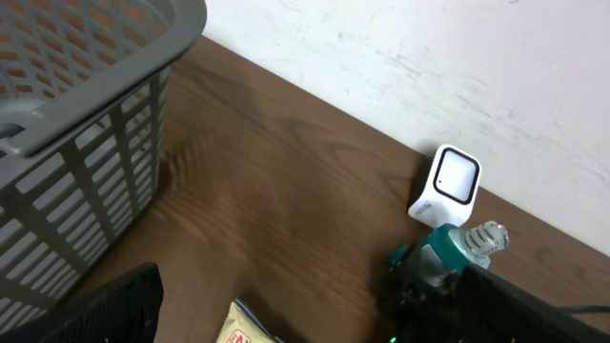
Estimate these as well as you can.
horizontal and vertical end effector correction for the yellow snack bag @ (242,330) ... 2.6 inches to the left / 8.5 inches down
end effector lateral offset to the bottle @ (454,248) ... 6.8 inches to the right
the yellow snack bag @ (242,330) forward distance from tips along the tool axis ... 5.7 inches
the bottle @ (454,248) depth along approach from the jaw tips ... 8.5 inches
